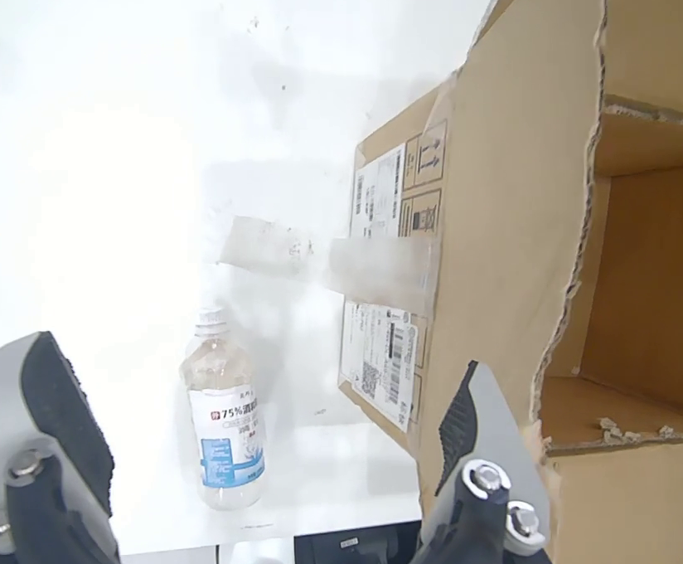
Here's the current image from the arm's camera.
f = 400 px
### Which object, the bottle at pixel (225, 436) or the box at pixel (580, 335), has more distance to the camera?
box

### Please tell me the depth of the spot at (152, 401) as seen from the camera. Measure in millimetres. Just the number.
345

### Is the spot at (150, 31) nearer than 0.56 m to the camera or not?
Yes

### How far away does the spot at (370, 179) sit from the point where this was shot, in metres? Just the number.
0.355

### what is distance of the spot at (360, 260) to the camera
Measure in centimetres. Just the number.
34.1

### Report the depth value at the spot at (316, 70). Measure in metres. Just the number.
0.379

